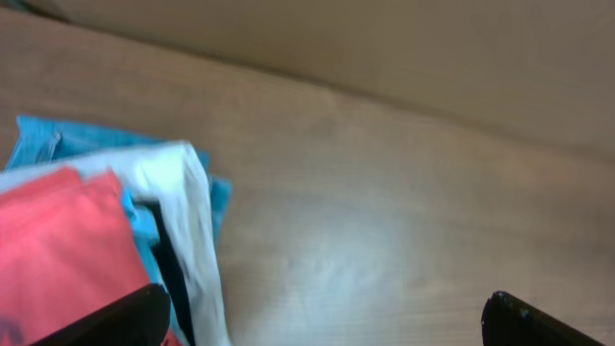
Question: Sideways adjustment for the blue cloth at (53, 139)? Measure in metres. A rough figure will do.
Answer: left 0.29

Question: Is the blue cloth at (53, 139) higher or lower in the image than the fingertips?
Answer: Higher.

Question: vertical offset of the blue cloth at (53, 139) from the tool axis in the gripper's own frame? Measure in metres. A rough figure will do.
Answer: down 0.04

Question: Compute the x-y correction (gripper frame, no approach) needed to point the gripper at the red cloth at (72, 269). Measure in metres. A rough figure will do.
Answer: left 0.19, down 0.09

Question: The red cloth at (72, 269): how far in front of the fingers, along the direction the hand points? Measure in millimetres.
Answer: 124

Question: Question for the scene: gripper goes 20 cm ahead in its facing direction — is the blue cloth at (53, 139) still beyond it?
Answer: Yes.

